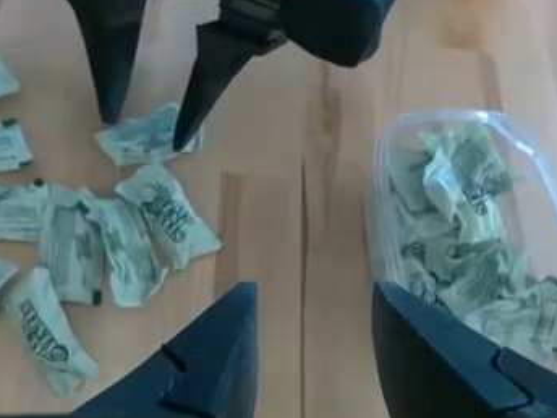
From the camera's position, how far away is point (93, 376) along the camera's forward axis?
22.6 cm

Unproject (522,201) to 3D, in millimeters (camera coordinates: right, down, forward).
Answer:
(143, -4, 310)

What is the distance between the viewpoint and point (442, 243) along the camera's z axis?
0.235 metres

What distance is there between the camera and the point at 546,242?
0.989 feet

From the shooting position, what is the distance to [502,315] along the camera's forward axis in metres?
0.230

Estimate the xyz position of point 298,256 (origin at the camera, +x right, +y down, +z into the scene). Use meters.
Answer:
(0.010, 0.024, 0.269)

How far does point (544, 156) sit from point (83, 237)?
27.2cm

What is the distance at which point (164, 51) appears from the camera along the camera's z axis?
0.994ft

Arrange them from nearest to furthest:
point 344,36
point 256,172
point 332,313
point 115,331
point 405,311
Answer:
1. point 405,311
2. point 344,36
3. point 115,331
4. point 332,313
5. point 256,172

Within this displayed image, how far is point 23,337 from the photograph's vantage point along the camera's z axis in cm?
22.5

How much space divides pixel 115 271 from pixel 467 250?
0.156 meters

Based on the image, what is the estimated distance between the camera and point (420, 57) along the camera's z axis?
1.113ft

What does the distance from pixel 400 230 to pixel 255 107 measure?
114mm

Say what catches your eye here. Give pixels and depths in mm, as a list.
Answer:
- tub (483, 232): 233 mm

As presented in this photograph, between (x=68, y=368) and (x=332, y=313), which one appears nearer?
(x=68, y=368)

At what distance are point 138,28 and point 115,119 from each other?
4.7cm

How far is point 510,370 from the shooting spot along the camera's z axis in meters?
0.070
